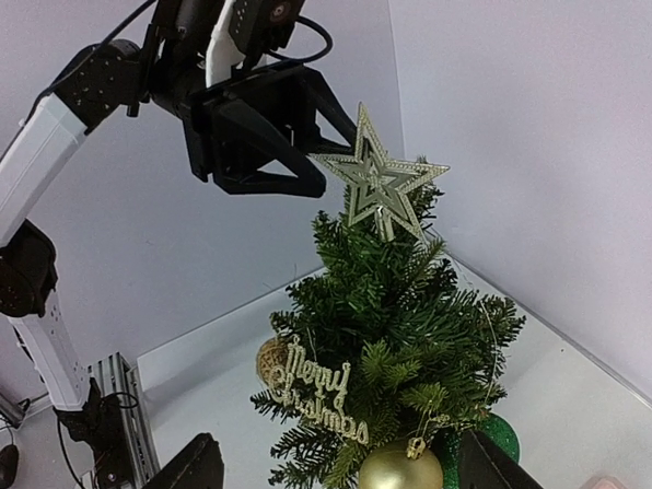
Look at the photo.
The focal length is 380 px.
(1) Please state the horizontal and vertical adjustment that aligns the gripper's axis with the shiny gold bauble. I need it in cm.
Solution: About 4 cm right and 13 cm down.
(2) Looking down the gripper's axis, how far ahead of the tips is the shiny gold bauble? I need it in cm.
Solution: 6 cm or so.
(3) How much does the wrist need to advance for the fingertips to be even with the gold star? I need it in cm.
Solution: 16 cm from the fingertips.
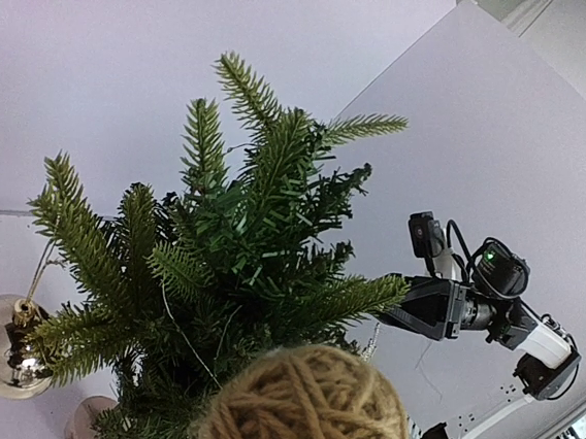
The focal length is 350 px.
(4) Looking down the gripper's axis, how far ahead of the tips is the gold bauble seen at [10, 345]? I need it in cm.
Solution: 3 cm or so.
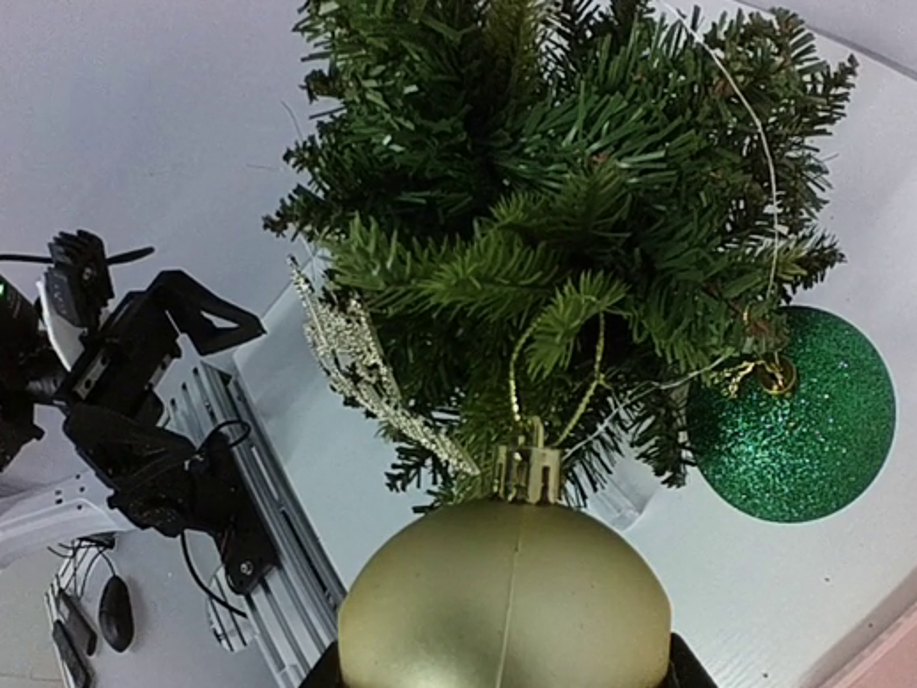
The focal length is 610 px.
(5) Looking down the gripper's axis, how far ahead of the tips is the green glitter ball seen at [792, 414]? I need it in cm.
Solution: 8 cm or so.
